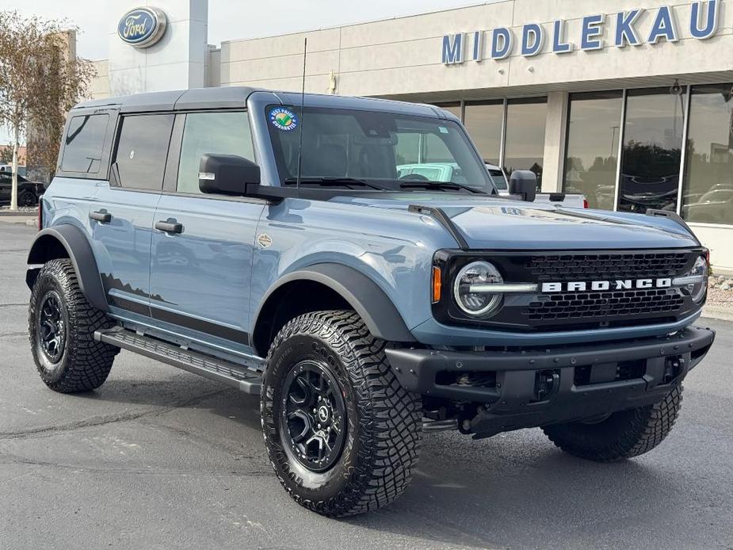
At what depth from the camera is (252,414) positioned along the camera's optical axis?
5.78 metres

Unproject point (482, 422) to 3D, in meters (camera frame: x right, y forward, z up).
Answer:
(0.49, 3.71, -0.62)

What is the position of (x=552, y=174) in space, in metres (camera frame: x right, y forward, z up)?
(4.25, 20.20, 2.29)

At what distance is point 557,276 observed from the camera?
3.75 metres

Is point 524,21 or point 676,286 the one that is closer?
point 676,286

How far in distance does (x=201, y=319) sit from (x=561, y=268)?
2111 millimetres

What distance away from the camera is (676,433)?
5.64 meters

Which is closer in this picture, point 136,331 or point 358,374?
point 358,374

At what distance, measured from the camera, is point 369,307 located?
373 centimetres

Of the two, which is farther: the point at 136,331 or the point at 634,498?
the point at 136,331

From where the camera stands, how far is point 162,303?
5.23 metres

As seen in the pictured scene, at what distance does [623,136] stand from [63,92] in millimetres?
20155

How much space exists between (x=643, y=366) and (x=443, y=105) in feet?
64.1

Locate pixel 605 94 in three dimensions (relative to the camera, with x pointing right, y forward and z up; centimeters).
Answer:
(519, 1928, 392)

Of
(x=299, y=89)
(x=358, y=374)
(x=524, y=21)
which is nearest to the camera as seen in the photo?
(x=358, y=374)

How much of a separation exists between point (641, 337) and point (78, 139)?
4331 millimetres

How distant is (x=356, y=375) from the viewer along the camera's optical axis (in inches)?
147

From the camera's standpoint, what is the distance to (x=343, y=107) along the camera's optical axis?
17.1ft

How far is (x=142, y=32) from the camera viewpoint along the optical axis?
29.6 meters

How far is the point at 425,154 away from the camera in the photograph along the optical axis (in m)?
5.52

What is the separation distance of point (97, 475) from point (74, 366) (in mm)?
1574

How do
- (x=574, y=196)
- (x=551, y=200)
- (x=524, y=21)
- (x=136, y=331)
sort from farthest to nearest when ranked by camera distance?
(x=524, y=21) > (x=574, y=196) > (x=551, y=200) > (x=136, y=331)

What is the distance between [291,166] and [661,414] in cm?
237
